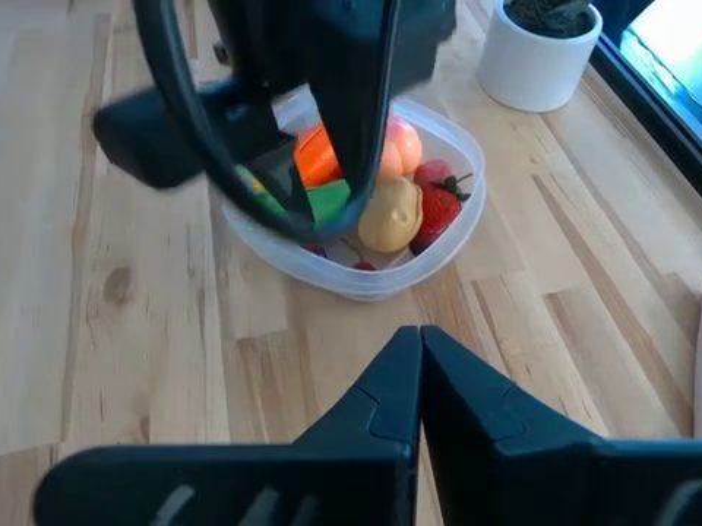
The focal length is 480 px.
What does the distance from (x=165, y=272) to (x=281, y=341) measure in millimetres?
100

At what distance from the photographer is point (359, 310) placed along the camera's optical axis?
332 millimetres

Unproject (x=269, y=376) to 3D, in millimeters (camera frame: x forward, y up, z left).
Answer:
(302, -72, 51)

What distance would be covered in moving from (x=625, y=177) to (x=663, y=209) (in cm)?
4.5

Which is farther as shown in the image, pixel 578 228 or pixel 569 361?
pixel 578 228

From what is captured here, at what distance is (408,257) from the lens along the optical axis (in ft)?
1.167

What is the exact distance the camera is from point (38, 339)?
312 millimetres

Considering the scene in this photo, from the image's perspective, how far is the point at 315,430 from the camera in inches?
2.45

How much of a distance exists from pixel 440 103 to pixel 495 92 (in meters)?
0.058

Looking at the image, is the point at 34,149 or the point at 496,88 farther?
the point at 496,88

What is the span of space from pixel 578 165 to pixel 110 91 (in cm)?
44.6

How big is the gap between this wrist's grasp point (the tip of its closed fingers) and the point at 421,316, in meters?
0.227

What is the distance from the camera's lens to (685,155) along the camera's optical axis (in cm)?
43.7

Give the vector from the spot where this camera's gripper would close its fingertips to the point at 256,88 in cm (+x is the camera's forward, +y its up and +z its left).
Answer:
(10.0, 9.5, 5.7)

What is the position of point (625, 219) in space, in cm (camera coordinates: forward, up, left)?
(39.5, 3.7, -23.6)

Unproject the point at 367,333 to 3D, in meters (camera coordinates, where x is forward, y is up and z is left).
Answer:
(0.322, -0.048, -0.012)

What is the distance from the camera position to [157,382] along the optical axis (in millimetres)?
298

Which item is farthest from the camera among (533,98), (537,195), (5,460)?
(533,98)

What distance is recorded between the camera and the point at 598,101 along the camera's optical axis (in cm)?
49.5

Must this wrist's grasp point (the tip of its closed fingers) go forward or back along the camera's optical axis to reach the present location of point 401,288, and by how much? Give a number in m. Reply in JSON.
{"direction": "forward", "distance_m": 0.217}

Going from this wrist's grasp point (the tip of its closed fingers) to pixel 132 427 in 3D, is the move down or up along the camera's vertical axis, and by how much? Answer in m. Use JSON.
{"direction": "down", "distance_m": 0.077}

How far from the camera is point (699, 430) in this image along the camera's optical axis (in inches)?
11.24

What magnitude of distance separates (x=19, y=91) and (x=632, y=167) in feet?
1.902

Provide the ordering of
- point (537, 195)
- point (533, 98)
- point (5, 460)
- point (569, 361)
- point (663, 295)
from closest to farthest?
point (5, 460) < point (569, 361) < point (663, 295) < point (537, 195) < point (533, 98)

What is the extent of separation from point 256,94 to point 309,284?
0.530 ft

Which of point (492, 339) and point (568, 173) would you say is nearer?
point (492, 339)

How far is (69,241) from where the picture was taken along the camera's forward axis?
0.356 metres
